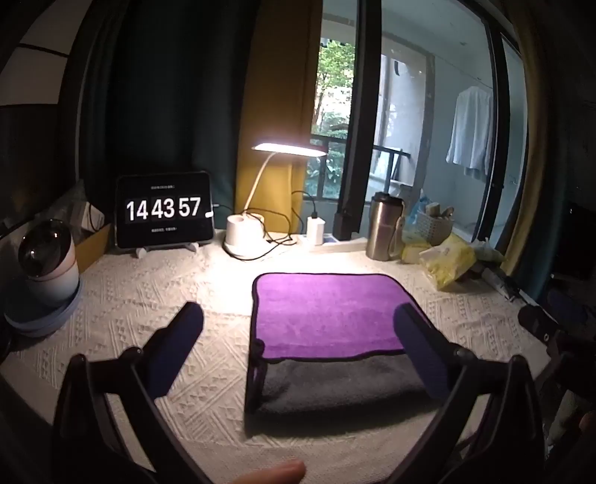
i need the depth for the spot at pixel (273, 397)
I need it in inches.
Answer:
The depth is 7.5 in.
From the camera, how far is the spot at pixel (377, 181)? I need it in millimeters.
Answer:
About 2439 mm.
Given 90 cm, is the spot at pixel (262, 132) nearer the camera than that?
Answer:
yes
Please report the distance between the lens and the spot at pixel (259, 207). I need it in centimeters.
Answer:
I'd say 56.6 cm.
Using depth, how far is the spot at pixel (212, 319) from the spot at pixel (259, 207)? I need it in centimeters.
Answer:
It comes to 32.6 cm.
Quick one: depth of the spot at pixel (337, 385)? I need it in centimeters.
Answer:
About 21.9 cm.
